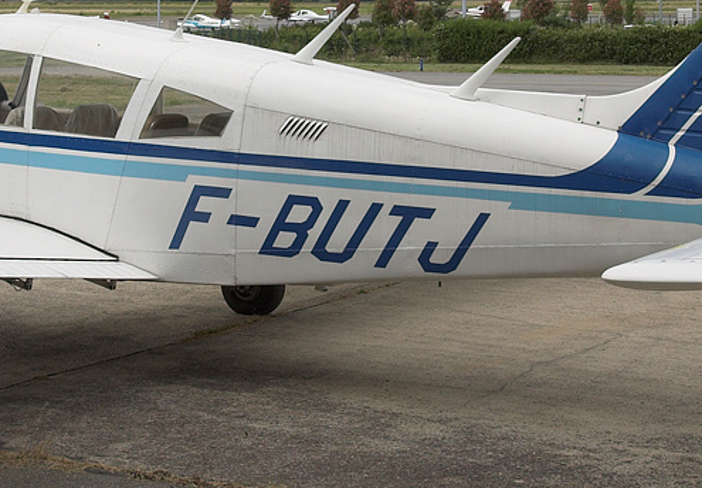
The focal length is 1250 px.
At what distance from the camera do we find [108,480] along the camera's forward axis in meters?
5.95

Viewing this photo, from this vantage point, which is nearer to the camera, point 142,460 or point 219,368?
point 142,460

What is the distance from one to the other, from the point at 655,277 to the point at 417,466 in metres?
1.62

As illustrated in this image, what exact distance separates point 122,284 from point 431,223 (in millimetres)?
4510

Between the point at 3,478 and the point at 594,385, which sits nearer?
the point at 3,478

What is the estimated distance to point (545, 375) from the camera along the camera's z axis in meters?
7.88

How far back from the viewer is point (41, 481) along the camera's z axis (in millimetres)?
5930

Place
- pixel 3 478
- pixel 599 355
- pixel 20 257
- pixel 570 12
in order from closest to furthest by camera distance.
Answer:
pixel 3 478
pixel 20 257
pixel 599 355
pixel 570 12

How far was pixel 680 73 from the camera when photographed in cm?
698

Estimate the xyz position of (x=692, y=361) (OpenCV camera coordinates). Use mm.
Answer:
(2208, 753, 8222)

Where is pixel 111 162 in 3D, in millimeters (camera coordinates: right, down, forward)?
(-1435, -488, 7415)

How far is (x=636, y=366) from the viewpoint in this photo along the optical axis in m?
8.08

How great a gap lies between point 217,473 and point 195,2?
376 centimetres

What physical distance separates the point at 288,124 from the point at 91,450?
82.8 inches

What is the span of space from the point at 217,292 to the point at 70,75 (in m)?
3.13

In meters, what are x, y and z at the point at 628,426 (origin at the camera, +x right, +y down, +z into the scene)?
(1.49, 0.98, 6.83)

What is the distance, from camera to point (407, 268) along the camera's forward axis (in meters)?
6.87

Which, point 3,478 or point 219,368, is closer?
point 3,478

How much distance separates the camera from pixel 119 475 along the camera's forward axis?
6014 mm

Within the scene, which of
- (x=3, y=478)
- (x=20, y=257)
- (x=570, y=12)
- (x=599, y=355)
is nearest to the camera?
(x=3, y=478)

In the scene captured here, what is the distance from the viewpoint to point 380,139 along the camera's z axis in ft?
22.5

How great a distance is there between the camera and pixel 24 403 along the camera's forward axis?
724 cm

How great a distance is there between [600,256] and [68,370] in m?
3.49
